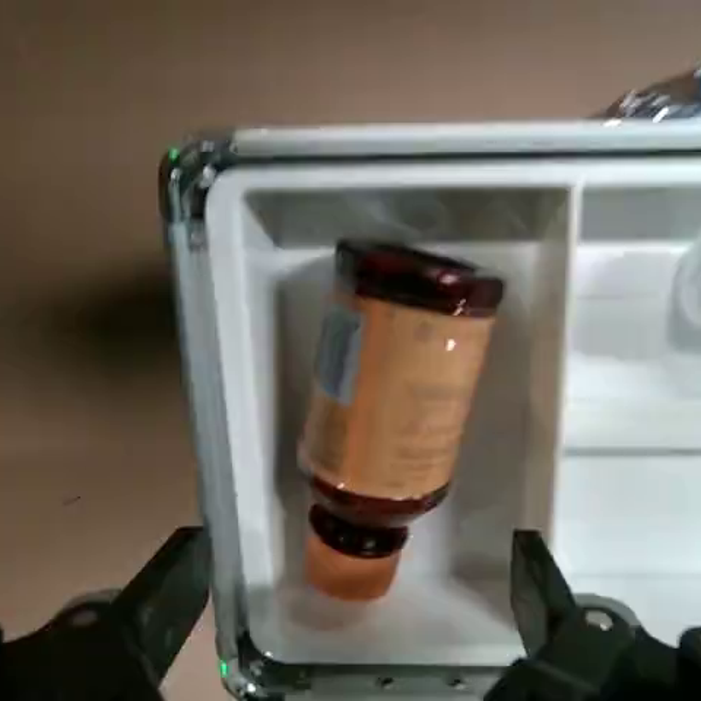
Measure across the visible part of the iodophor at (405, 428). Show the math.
True size ≈ 4.0 cm
Endpoints: (309, 410), (461, 439)
Size in the image = √((461 − 309)² + (439 − 410)²) = 155 px
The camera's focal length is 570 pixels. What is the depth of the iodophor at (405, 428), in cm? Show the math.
Distance = focal length × true size / size in the image = 570 × 4.0 / 155 = 14.7 cm
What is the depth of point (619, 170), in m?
0.125
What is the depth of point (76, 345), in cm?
26.3
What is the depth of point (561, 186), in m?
0.128
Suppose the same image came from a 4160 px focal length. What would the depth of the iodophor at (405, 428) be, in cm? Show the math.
Distance = focal length × true size / size in the image = 4160 × 4.0 / 155 = 107.4 cm
